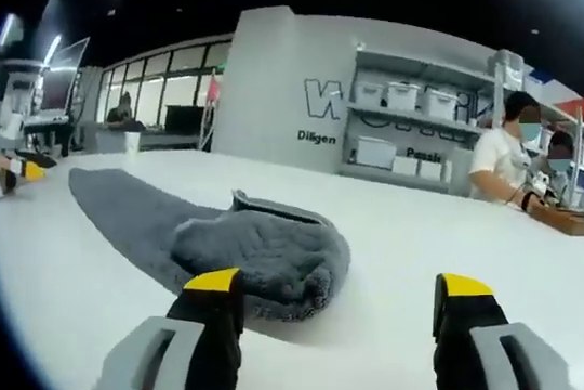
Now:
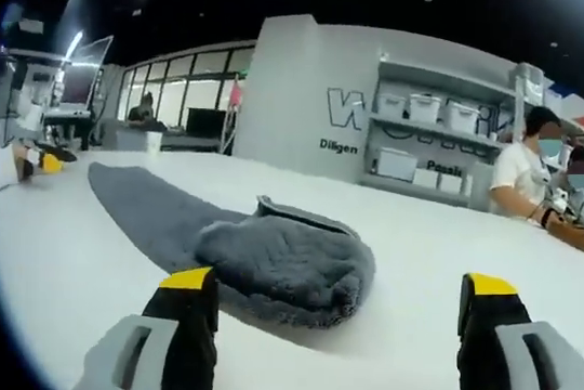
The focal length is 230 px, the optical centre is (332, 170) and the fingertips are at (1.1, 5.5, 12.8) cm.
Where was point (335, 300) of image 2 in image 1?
[307, 292]
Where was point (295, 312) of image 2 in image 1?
[269, 306]
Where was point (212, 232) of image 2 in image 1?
[187, 230]
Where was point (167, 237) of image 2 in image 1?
[144, 239]
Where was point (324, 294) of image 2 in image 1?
[297, 286]
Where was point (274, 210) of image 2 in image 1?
[248, 204]
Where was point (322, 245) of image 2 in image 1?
[295, 237]
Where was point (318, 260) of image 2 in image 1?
[291, 253]
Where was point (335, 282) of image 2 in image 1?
[308, 274]
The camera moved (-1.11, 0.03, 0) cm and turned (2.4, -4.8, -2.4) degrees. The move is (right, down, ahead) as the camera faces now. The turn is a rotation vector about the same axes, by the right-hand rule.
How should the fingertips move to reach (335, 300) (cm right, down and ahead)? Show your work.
In image 1: (307, 292)
Lens distortion: too large to triangulate
Depth by eye ≈ 14.6 cm
Right of the camera ≈ 0.3 cm
Down from the camera ≈ 9.3 cm
Offset = (right, down, depth) − fingertips = (0.3, 9.3, 14.6) − (1.1, 5.5, 12.8) = (-0.8, 3.8, 1.8) cm
Between the fingers? no
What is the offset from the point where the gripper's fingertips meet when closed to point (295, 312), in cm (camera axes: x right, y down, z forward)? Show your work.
In image 1: (269, 306)
Lens distortion: too large to triangulate
Depth by eye ≈ 14.0 cm
Right of the camera ≈ -2.6 cm
Down from the camera ≈ 10.1 cm
Offset = (right, down, depth) − fingertips = (-2.6, 10.1, 14.0) − (1.1, 5.5, 12.8) = (-3.7, 4.6, 1.2) cm
Between the fingers? no
